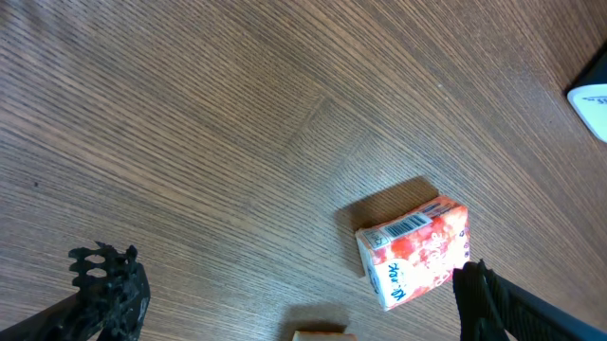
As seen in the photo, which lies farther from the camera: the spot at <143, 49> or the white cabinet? I don't see the white cabinet anywhere in the frame.
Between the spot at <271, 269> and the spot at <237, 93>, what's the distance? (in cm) 11.6 cm.
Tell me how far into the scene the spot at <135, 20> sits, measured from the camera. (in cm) 13.4 cm.
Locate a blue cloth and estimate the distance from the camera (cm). I can't answer that: there isn't a blue cloth in the photo.
